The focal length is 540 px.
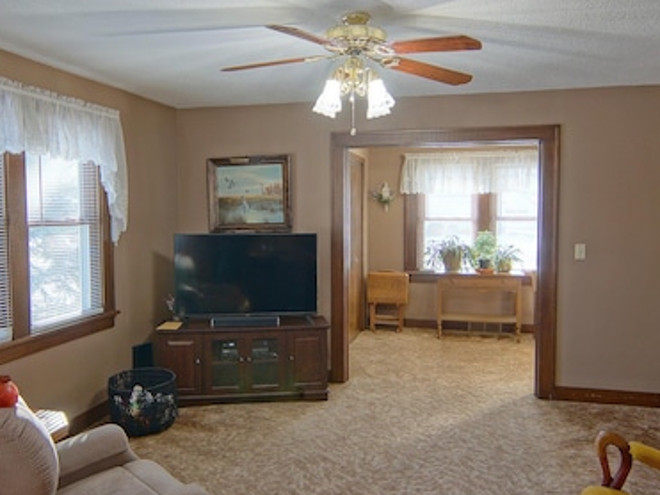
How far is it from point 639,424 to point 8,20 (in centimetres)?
454

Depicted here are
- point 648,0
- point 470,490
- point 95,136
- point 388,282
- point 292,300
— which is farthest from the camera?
point 388,282

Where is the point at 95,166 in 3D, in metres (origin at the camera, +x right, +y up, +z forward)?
(-1.68, 0.58, 3.77)

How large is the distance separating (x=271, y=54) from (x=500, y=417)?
2.94m

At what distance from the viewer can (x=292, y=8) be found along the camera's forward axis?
2375 millimetres

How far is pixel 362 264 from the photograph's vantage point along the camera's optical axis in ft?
21.7

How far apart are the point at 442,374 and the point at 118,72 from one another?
365 centimetres

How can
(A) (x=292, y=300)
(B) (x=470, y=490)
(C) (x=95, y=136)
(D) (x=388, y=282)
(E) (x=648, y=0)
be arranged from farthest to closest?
(D) (x=388, y=282), (A) (x=292, y=300), (C) (x=95, y=136), (B) (x=470, y=490), (E) (x=648, y=0)

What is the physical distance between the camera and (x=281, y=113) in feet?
15.0

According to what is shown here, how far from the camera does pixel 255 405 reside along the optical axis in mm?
4143

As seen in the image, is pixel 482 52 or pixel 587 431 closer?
pixel 482 52

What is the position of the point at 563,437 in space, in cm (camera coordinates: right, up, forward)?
(152, -124, 359)

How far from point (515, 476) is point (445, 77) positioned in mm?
2219

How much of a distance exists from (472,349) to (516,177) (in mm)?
2197

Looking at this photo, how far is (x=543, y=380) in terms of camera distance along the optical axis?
14.1 ft

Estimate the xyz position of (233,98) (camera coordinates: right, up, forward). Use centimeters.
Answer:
(-79, 122, 434)

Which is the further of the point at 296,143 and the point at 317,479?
the point at 296,143

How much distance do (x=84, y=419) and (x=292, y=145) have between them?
263cm

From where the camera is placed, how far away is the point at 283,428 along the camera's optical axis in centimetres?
372

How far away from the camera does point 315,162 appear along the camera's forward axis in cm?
455

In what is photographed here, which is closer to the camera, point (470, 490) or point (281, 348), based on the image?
point (470, 490)

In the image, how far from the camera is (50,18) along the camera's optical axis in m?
2.49

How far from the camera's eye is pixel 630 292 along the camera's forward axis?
4140 millimetres
